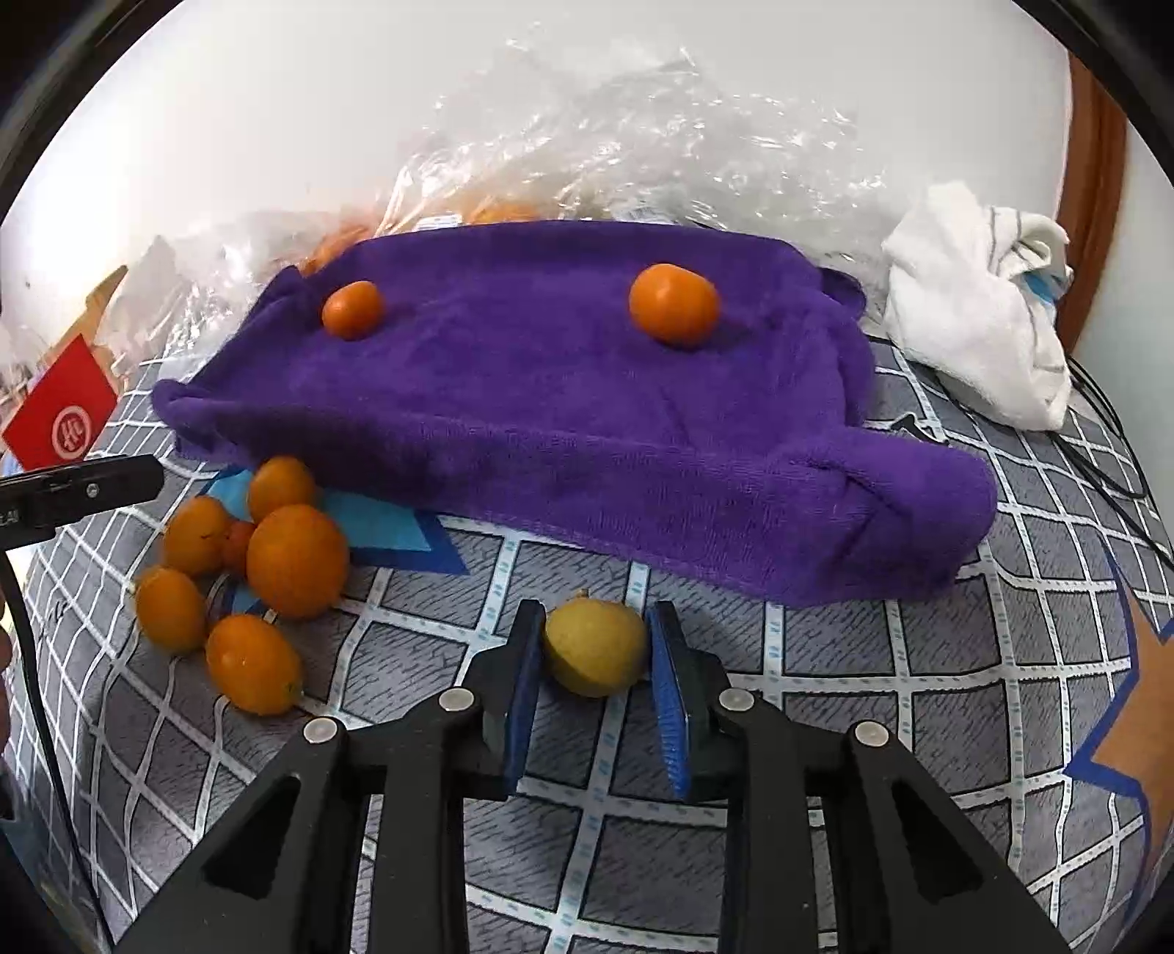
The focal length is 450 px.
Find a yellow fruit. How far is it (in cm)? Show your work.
Location: (596, 646)
Endpoints: (544, 644), (648, 644)
Size in the image = 648 - 544 = 104 px
Real size ≈ 2.5 cm
Depth = focal length · real size / size in the image = 450 · 2.5 / 104 = 10.8 cm
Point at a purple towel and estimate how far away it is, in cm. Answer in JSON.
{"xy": [558, 412], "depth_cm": 18.2}
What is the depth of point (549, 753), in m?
0.104
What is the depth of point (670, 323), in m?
0.189
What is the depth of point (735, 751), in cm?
6.8
